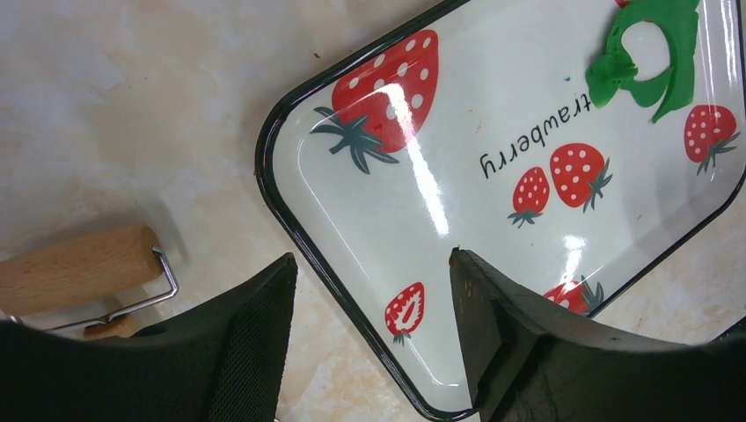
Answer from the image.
Say whether the dough near (685, 61) is left of the gripper.
Answer: no
What's the sideways correction so the jaws line up with the strawberry tray near (265, 168)?
Answer: 57 mm to the left
What is the lateral distance, with direction, from the gripper tips to the wooden roller near (80, 265)?
Answer: 124 mm to the left
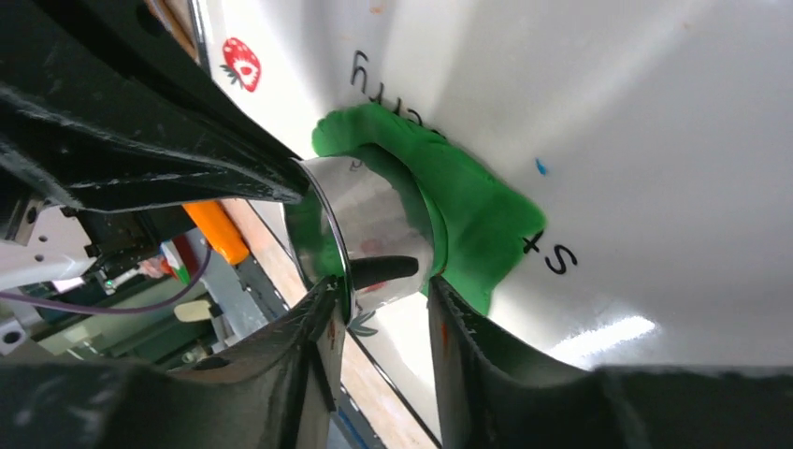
What's the sideways correction so the jaws line up with the cutter near (374, 210)?
Answer: 4 mm to the left
